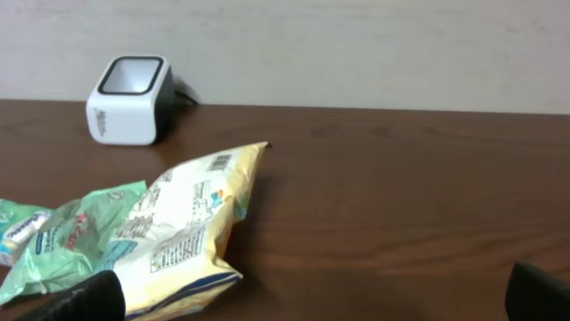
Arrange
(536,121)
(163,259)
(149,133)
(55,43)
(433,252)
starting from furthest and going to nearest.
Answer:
(55,43)
(536,121)
(149,133)
(433,252)
(163,259)

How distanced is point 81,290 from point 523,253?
0.356 meters

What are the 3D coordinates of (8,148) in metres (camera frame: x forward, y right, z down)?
(0.509, -0.358, -0.015)

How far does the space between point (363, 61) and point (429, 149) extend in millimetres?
175

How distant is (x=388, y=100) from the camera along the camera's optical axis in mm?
597

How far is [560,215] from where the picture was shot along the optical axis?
1.200ft

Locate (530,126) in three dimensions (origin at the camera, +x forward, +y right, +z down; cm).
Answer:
(53.9, 36.6, -5.0)

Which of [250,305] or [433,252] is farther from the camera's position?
[433,252]

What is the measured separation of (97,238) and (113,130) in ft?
0.729

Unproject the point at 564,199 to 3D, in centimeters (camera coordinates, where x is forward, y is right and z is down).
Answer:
(38.8, 30.3, 4.2)

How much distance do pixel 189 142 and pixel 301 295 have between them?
291 millimetres

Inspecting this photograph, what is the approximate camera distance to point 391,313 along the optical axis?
27.6 centimetres

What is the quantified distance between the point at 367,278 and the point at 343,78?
35.9 cm

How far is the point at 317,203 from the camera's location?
39.3cm

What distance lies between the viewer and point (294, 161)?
1.532ft

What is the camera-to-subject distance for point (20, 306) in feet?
0.957

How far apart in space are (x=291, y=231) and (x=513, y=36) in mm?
444

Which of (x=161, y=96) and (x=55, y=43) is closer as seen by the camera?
(x=161, y=96)

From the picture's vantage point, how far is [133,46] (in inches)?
23.27

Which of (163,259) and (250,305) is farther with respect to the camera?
(250,305)

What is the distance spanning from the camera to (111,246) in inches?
11.39

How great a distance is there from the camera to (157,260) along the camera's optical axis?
0.807ft

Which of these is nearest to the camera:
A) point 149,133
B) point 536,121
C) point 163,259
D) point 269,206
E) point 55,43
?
point 163,259
